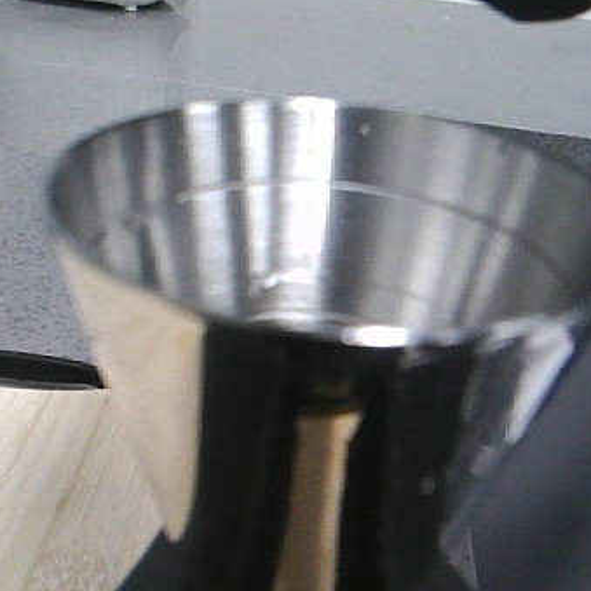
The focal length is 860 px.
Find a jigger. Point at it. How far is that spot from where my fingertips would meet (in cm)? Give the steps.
Where the fingertips would meet: pixel (290, 549), depth ≈ 11.6 cm
Jigger: pixel (337, 300), depth ≈ 13.5 cm
Ahead = object depth - fingertip depth = 13.5 - 11.6 = 1.9 cm
Right of the fingertips ≈ 0.7 cm
Down from the fingertips ≈ -3.4 cm
Straight-line distance = √(ahead² + right² + down²) = √(1.9² + 0.7² + (-3.4)²) = 4.0 cm
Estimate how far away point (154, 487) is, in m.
0.08
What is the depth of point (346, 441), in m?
0.07
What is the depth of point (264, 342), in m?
0.06
